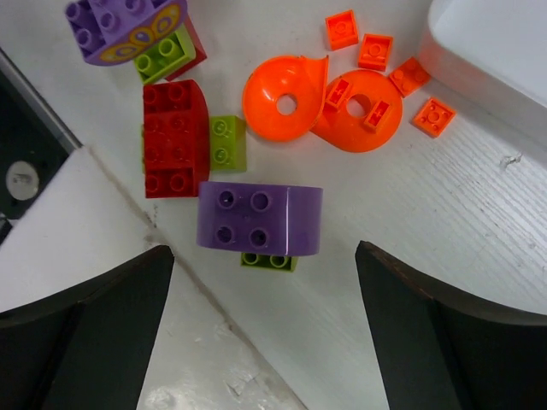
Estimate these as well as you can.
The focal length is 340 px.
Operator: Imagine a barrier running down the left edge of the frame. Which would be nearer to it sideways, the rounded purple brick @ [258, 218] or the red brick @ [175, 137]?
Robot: the red brick
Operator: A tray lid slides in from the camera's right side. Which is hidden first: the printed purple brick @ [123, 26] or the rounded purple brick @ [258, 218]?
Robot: the rounded purple brick
